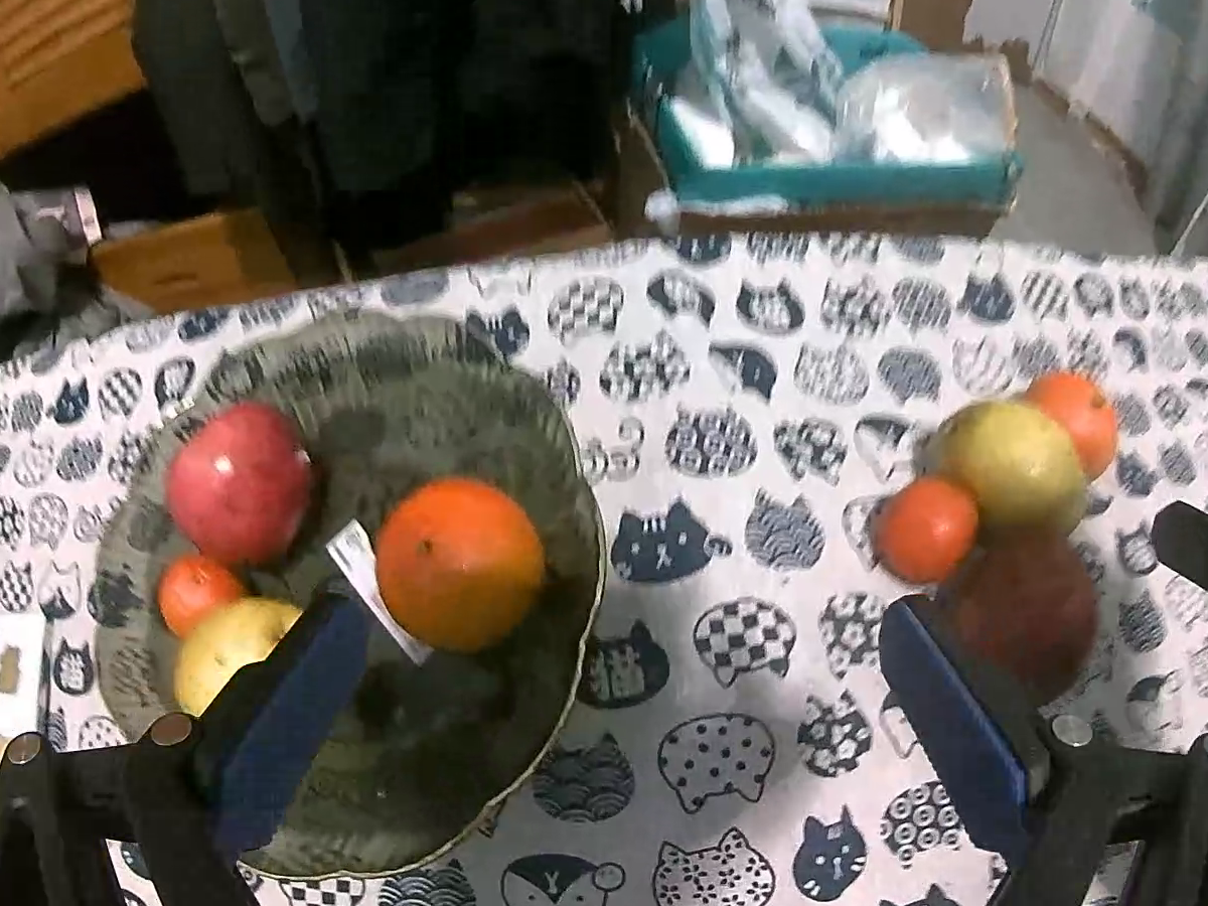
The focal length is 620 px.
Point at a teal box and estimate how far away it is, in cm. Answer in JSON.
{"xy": [660, 50], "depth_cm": 54.6}
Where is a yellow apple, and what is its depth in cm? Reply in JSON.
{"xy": [241, 631], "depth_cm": 18.4}
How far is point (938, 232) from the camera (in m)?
0.518
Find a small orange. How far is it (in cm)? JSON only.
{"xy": [459, 555], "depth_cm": 20.4}
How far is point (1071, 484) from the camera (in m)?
0.217
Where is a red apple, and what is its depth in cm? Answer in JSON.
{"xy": [241, 482], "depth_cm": 21.8}
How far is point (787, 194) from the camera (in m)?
0.459
